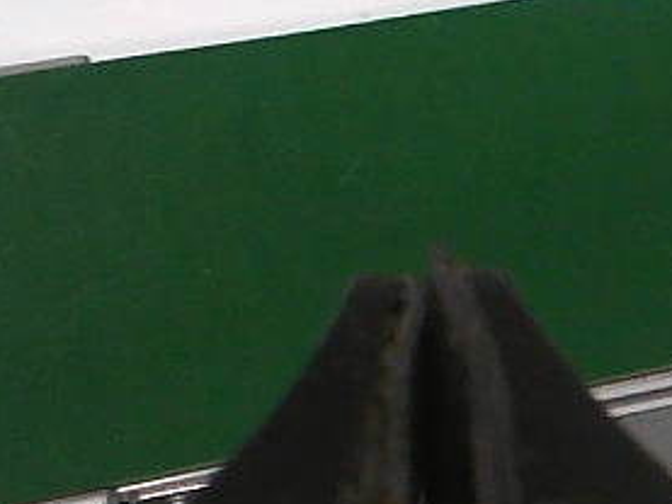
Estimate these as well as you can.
Question: How far is the spot at 6,408 from me, looking through this camera?
Answer: 13.4 inches

Question: What's the camera's distance to the spot at 483,144?
Answer: 14.9 inches

Question: What's the distance from my viewpoint to the spot at 600,335?
Answer: 13.4 inches

Question: Depth comparison between the spot at 178,153 and the spot at 610,471: which is farther?
Answer: The spot at 178,153

Question: From this vantage point, how far off is the spot at 340,226?
Answer: 14.4 inches

Question: What depth does the camera see the spot at 277,258 at?
Answer: 14.2 inches

